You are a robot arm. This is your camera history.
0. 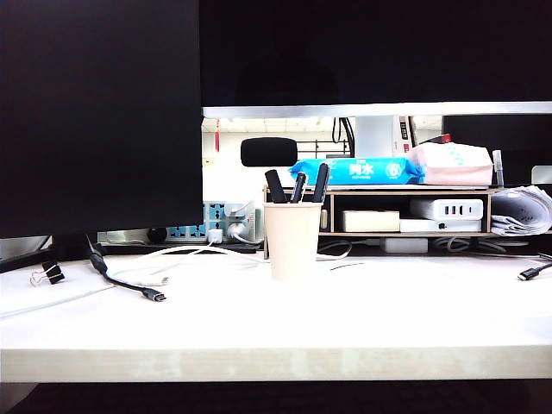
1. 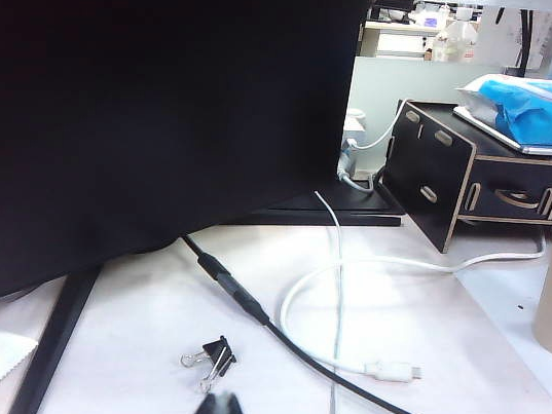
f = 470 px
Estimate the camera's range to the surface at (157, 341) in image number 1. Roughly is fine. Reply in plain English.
The depth at the surface at (157, 341) in image number 1 is 0.34 m.

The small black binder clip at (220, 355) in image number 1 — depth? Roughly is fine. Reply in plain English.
Relative to the camera, the small black binder clip at (220, 355) in image number 1 sits at a depth of 0.31 m.

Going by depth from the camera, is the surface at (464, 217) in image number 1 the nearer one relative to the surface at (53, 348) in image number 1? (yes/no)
No.

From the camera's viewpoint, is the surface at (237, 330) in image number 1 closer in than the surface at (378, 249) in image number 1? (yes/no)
Yes.

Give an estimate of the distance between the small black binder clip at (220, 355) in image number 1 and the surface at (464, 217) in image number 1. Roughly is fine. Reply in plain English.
As the crow flies, the small black binder clip at (220, 355) in image number 1 to the surface at (464, 217) in image number 1 is 0.30 m.

